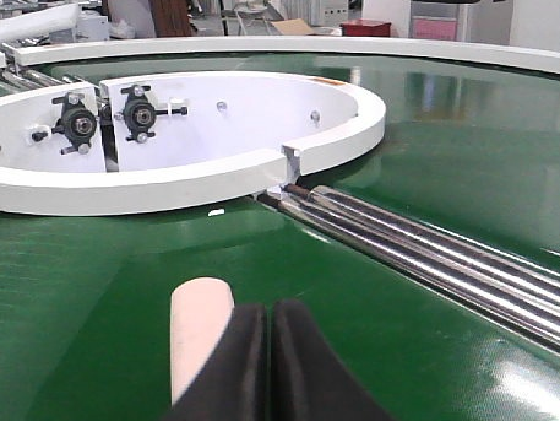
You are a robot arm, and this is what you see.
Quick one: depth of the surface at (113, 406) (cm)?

36.9 centimetres

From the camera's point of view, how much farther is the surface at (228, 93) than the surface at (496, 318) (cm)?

69.8 centimetres

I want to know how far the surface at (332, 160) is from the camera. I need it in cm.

72.8 centimetres

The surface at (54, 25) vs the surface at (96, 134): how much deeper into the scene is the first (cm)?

81.6 centimetres

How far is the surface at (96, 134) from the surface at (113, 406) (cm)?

78.2 centimetres

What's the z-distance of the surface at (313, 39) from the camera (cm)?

164.5 centimetres

